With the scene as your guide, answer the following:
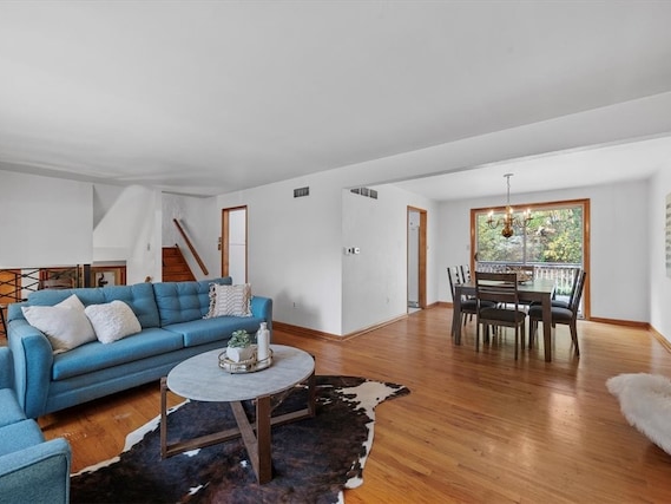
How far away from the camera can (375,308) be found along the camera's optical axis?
201 inches

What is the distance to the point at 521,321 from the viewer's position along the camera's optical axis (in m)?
3.74

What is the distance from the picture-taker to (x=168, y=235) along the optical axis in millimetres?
7209

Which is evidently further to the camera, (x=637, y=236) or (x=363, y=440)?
(x=637, y=236)

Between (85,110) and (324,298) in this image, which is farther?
(324,298)

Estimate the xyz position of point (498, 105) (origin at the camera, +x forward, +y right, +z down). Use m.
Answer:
(2.48, 1.25, -1.12)

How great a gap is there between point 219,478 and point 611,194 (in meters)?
6.77

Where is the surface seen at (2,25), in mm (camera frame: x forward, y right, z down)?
(1581, -1664, -1132)

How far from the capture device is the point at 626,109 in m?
2.43

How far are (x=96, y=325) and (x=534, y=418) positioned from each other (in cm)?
360

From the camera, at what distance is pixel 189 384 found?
188 cm

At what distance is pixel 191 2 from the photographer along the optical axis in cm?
145

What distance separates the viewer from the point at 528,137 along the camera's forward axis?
2.85 metres

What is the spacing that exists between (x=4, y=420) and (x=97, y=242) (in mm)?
5361

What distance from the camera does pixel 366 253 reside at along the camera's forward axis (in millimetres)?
4874

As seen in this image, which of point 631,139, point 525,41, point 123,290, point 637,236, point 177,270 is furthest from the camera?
point 177,270

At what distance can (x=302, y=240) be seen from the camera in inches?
190

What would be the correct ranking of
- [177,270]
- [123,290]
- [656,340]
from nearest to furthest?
[123,290]
[656,340]
[177,270]

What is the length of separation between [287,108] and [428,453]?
2607 mm

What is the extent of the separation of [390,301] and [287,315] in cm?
179

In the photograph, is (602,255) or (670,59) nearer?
(670,59)

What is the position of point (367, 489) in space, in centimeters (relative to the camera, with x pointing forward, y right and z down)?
(167, 16, 123)

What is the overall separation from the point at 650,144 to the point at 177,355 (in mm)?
5308
